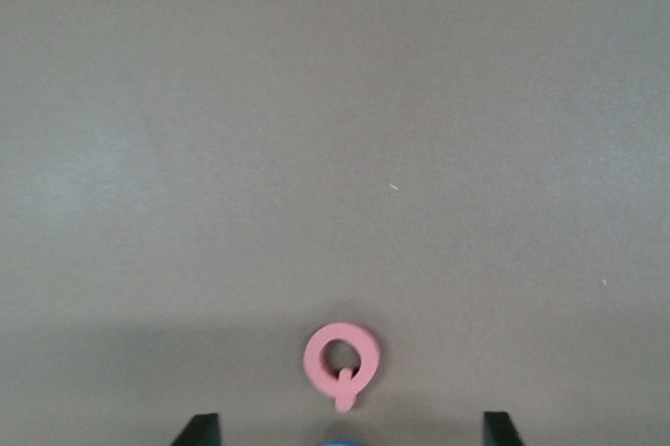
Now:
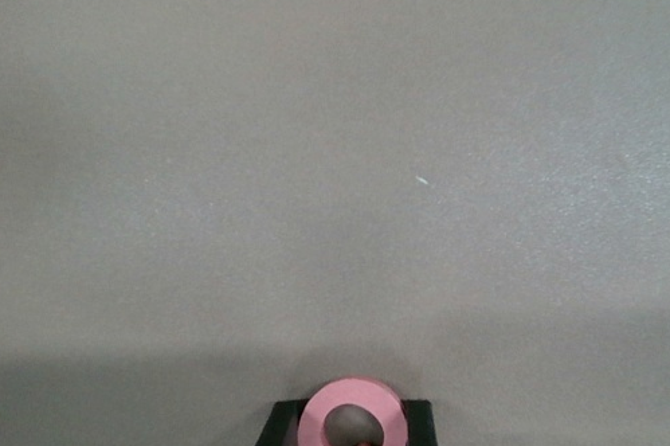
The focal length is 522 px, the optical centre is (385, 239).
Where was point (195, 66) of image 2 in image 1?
[240, 101]
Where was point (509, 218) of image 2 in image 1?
[455, 216]
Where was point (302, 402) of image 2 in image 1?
[306, 336]
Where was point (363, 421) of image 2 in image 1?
[347, 350]
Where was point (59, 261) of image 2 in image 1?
[148, 234]
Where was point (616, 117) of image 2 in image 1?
[538, 145]
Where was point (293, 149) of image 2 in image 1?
[306, 162]
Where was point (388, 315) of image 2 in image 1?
[367, 280]
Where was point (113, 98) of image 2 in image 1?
[184, 122]
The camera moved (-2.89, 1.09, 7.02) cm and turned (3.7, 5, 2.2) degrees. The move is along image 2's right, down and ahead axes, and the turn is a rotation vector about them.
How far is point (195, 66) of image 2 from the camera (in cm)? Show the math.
Same point in image 1: (240, 101)
Lens distortion: small
Corrected for the turn = (240, 101) rotated by (-3.7, -5, -2.2) degrees = (187, 140)
Parallax in y = 140 - 66 = 74 px
Pixels from centre = 140 - 239 = -99 px
Depth = (focal length * move down - pixels from centre * move ahead) / parallax = (522 * 1.09 - (-99) * 7.02) / 74 = (568.98 - (-694.98)) / 74 = 1263.96 / 74 = 17.1 cm
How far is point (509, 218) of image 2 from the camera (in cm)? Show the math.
Same point in image 1: (455, 216)
Lens distortion: small
Corrected for the turn = (455, 216) rotated by (-3.7, -5, -2.2) degrees = (409, 248)
Parallax in x = 409 - 509 = -100 px
Pixels from centre = 409 - 385 = 24 px
Depth = (focal length * move right - pixels from centre * move ahead) / parallax = (522 * (-2.89) - 24 * 7.02) / (-100) = (-1508.58 - 168.48) / (-100) = -1677.06 / (-100) = 16.8 cm
